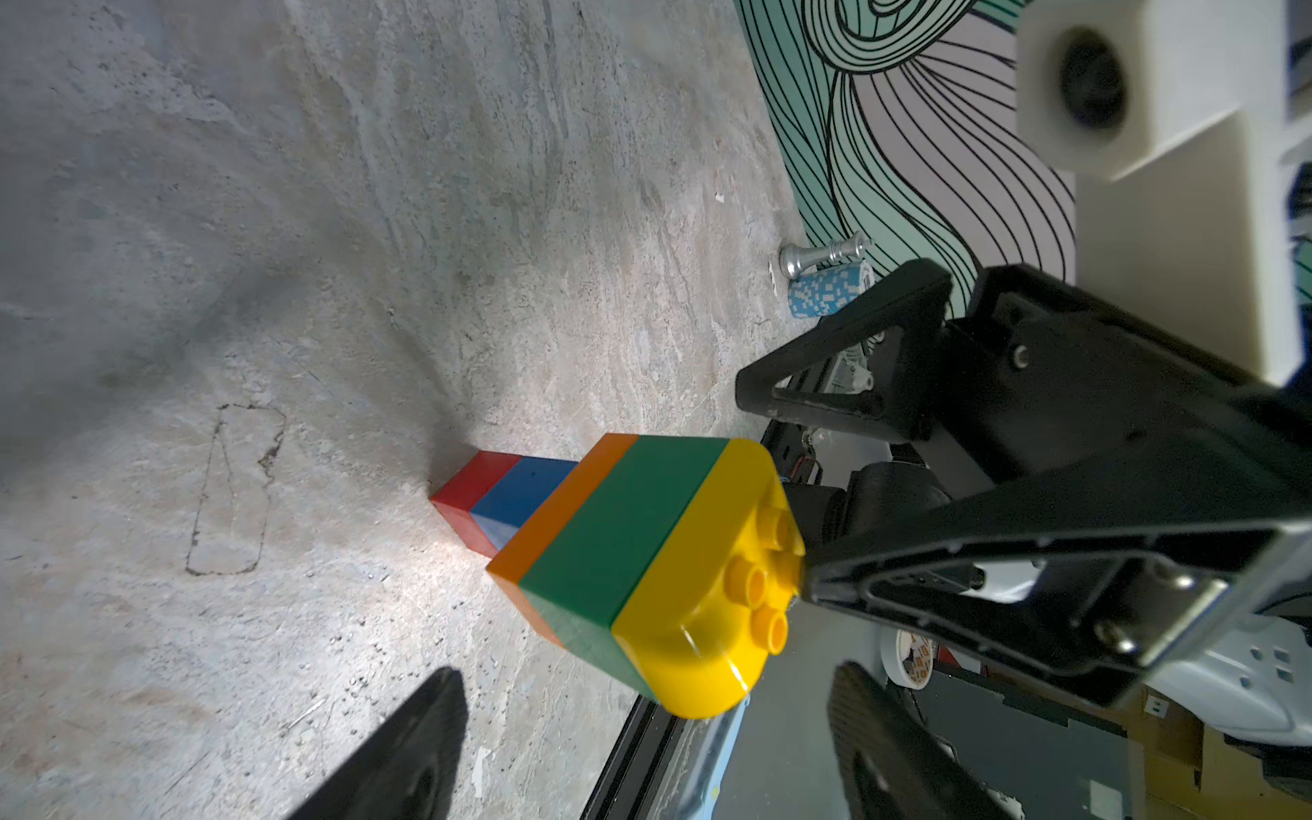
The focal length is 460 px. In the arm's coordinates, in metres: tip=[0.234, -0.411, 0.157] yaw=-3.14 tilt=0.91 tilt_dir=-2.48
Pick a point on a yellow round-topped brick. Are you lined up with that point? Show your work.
Yellow round-topped brick: at (699, 627)
Going straight down, the gripper lands at: (607, 658)
Error right in the image ≈ 0.011 m
Error up in the image ≈ 0.008 m
Image right, in the arm's axes = (cos(yaw), sin(yaw)) = (cos(-3.14), sin(-3.14)) = (-1.000, -0.002)
Image up, in the arm's axes = (-sin(yaw), cos(yaw)) = (0.002, -1.000)
Move = error right × image right + error up × image up = 0.011 × (-1.000, -0.002) + 0.008 × (0.002, -1.000) = (-0.011, -0.008) m
New position = tip + move = (0.234, -0.411) + (-0.011, -0.008) = (0.223, -0.419) m
Length of the move = √((-0.011)² + (-0.008)²) = 0.014 m
Lined up (within 0.02 m)? 0.014 < 0.02, so yes
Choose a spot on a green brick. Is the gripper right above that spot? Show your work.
Green brick: at (581, 582)
Going straight down, the gripper lands at: (607, 658)
Error right in the image ≈ 0.005 m, ignoring height (the point only appears left of the landing spot because of the viewpoint)
Error up in the image ≈ 0.011 m
Image right, in the arm's axes = (cos(yaw), sin(yaw)) = (cos(-3.14), sin(-3.14)) = (-1.000, -0.002)
Image up, in the arm's axes = (-sin(yaw), cos(yaw)) = (0.002, -1.000)
Move = error right × image right + error up × image up = 0.005 × (-1.000, -0.002) + 0.011 × (0.002, -1.000) = (-0.005, -0.011) m
New position = tip + move = (0.234, -0.411) + (-0.005, -0.011) = (0.229, -0.422) m
Length of the move = √((-0.005)² + (-0.011)²) = 0.012 m
Lined up (within 0.02 m)? 0.012 < 0.02, so yes
